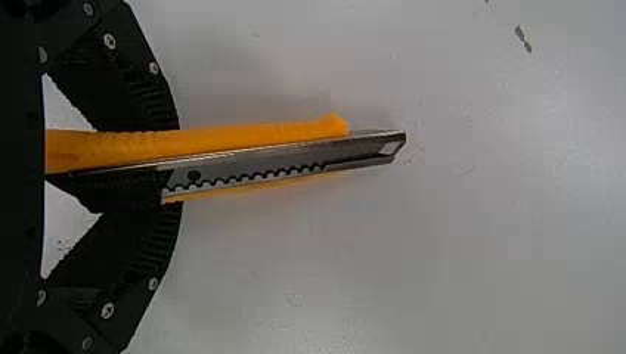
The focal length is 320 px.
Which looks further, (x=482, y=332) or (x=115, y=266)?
(x=482, y=332)

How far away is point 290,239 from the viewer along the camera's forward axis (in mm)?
155

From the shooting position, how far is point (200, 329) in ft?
0.50

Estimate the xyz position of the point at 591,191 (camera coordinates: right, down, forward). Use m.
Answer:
(0.144, 0.008, 0.164)

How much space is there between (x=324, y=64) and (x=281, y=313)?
0.401ft

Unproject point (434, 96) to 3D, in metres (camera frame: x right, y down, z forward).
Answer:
(0.060, -0.039, 0.158)

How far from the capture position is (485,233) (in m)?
0.16

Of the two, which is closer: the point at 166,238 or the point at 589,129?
the point at 166,238

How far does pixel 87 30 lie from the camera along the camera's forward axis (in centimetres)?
10.6

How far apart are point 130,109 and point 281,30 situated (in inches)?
3.01

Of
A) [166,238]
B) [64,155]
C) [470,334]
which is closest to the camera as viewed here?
[64,155]

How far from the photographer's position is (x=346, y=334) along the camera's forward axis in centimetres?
15.6

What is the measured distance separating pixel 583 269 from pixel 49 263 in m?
0.26

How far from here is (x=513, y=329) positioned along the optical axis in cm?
16.3

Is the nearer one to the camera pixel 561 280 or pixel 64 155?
pixel 64 155

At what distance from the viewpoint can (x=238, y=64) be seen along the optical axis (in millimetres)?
151

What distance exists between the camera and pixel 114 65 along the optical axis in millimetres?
119

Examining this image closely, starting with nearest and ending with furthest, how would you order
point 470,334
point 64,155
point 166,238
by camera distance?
point 64,155 < point 166,238 < point 470,334

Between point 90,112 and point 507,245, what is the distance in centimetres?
20.4

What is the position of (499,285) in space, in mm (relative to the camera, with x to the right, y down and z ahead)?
(95, 56, 163)

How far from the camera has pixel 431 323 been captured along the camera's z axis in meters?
0.16

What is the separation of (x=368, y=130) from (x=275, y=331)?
0.11m
